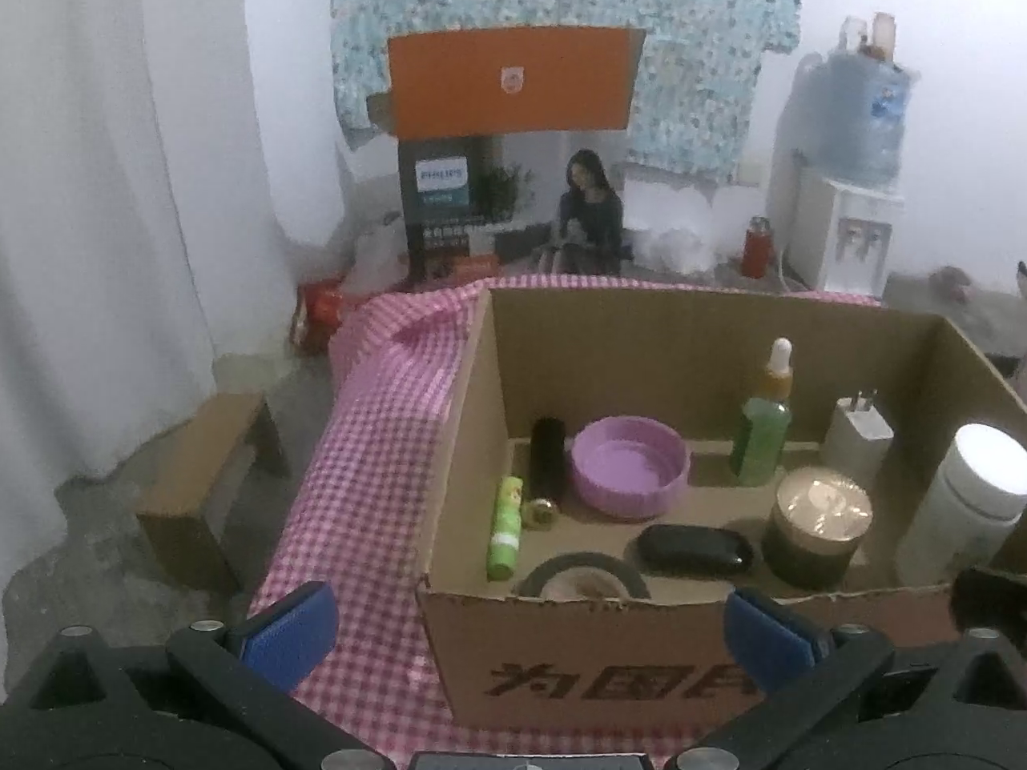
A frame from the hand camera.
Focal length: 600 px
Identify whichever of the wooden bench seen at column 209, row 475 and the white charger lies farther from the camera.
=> The wooden bench.
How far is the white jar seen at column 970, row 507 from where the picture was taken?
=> 215 mm.
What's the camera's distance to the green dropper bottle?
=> 332 mm.
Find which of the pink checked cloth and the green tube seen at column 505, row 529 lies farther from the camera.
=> The pink checked cloth.
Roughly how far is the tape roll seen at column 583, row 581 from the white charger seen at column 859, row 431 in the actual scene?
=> 189 mm.
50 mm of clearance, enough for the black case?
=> Yes.
